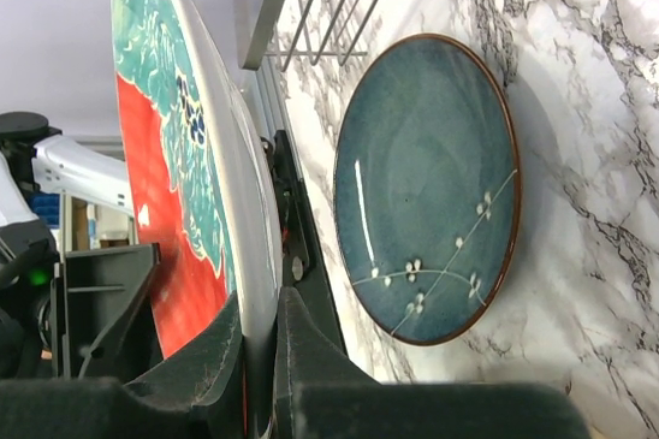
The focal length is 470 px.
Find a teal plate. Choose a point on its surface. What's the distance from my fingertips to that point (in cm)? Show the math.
Where the fingertips would meet: pixel (266, 297), depth ~ 14.9 cm
Teal plate: pixel (428, 184), depth ~ 33.7 cm
Forward = object depth - fingertip depth = 33.7 - 14.9 = 18.8 cm
Right of the fingertips ~ 10.8 cm
Down from the fingertips ~ -5.5 cm
Total distance = sqrt(forward**2 + right**2 + down**2) = sqrt(18.8**2 + 10.8**2 + (-5.5)**2) = 22.4 cm
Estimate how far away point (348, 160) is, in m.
0.414
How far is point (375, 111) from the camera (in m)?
0.379
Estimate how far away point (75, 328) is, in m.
0.291
